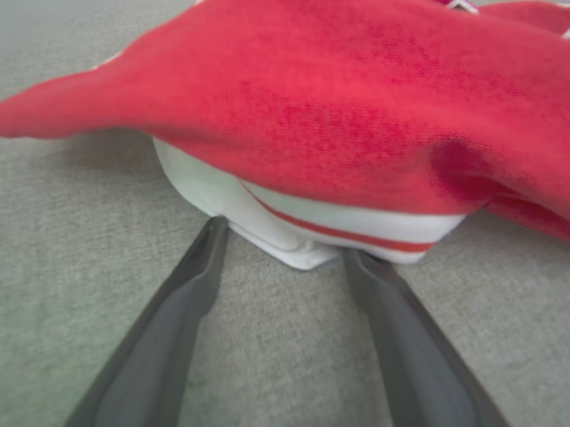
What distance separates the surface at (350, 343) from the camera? I'd estimate 3.1 in.
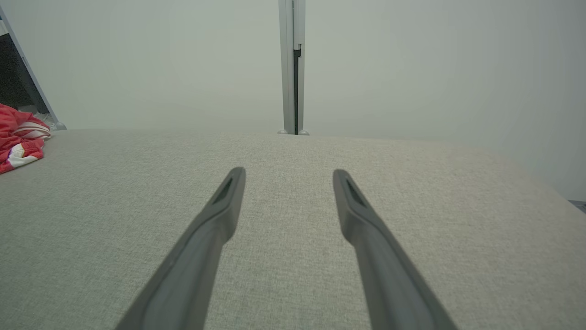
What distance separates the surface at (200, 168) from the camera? I'd estimate 12.9 in.
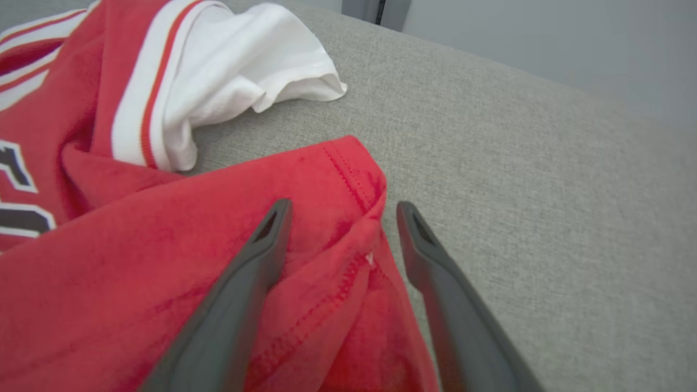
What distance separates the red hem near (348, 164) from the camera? I'd estimate 5.0 in.
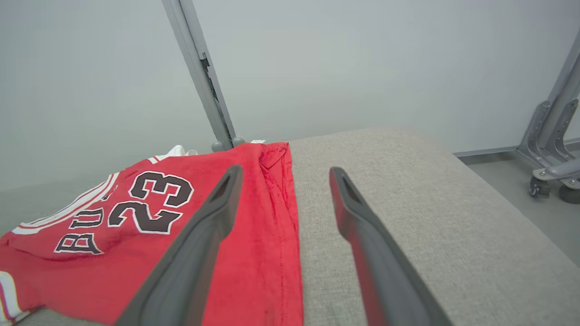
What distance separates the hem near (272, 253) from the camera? I'd estimate 8.3 in.
